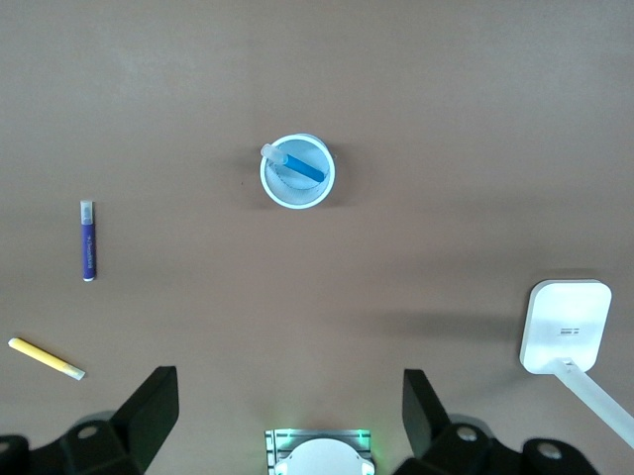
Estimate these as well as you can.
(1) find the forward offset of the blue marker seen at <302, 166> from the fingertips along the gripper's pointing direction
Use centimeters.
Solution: 35.9 centimeters
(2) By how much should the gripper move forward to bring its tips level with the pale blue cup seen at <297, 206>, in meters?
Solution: 0.329 meters
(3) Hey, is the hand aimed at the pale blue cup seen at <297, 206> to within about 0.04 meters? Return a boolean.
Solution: False
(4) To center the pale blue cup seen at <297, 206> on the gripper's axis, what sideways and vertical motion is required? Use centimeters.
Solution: Left: 1.3 centimeters, up: 6.3 centimeters
